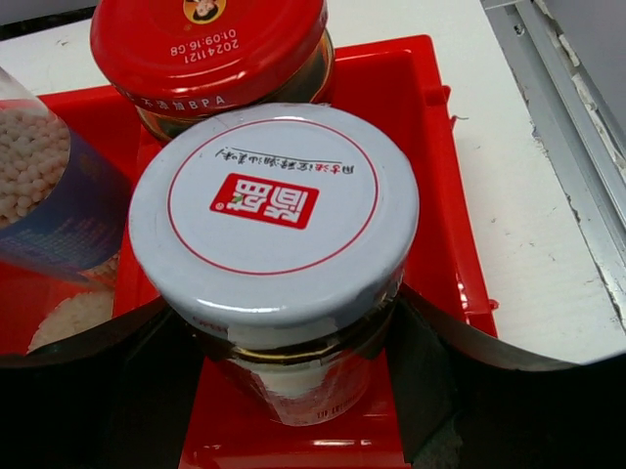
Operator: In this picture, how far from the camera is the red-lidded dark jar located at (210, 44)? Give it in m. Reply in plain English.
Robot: 0.092 metres, roughly.
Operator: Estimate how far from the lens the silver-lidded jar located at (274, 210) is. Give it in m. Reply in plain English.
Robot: That's 0.080 metres.
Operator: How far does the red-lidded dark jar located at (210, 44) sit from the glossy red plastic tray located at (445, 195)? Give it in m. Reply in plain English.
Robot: I get 0.089 metres.
